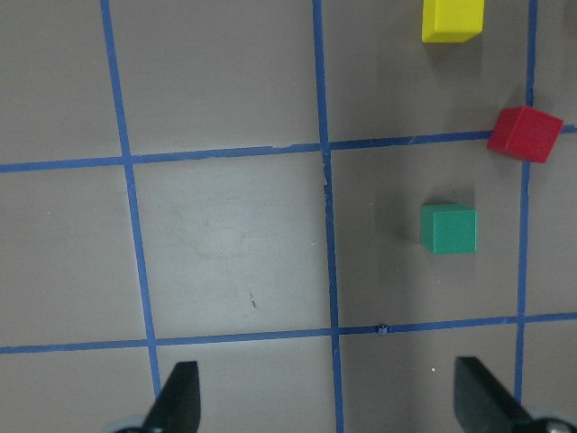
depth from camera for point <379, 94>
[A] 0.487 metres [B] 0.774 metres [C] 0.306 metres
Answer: [A] 0.487 metres
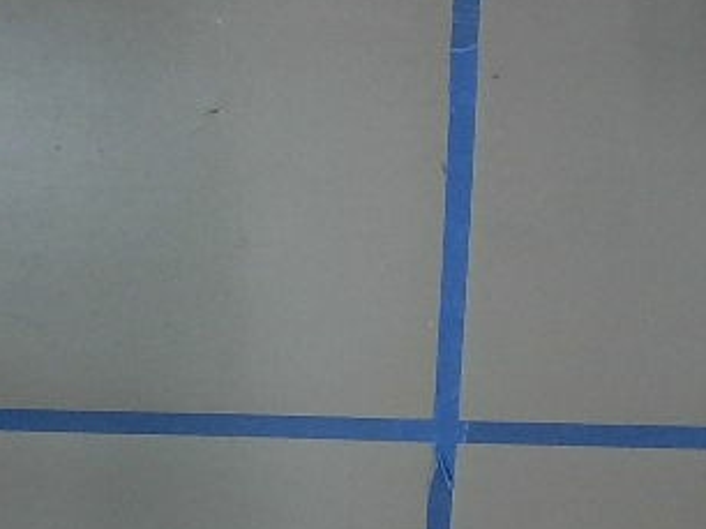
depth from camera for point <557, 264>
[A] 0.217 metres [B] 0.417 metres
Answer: [B] 0.417 metres
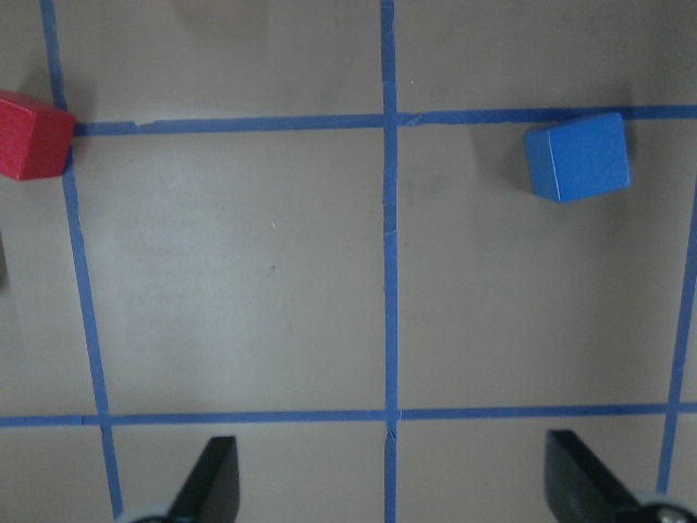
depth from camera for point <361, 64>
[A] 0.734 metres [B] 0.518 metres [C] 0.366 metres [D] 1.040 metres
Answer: [C] 0.366 metres
